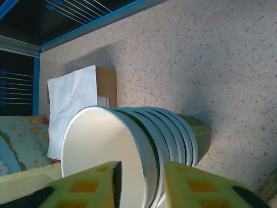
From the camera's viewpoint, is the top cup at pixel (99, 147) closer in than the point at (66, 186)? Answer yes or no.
No.

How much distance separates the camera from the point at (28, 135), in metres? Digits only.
0.476

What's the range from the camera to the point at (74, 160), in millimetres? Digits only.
149

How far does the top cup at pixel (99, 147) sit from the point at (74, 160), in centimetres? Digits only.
2.6

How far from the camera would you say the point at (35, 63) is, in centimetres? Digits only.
68.5

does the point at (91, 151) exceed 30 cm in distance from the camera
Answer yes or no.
No.

